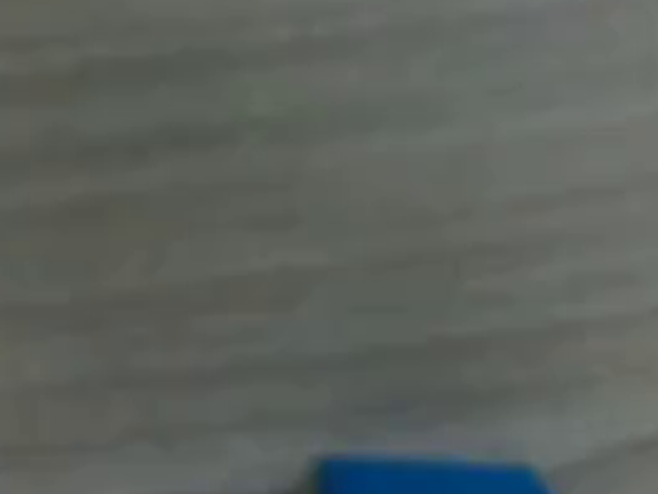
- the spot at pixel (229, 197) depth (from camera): 179 mm
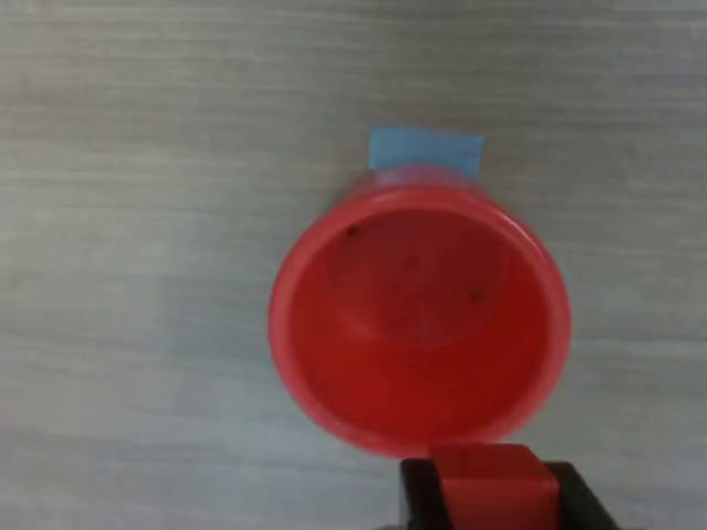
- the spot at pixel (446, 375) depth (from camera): 262 mm
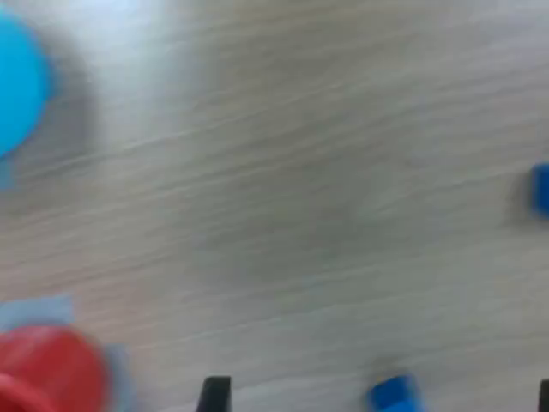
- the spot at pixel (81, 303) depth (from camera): 306 mm
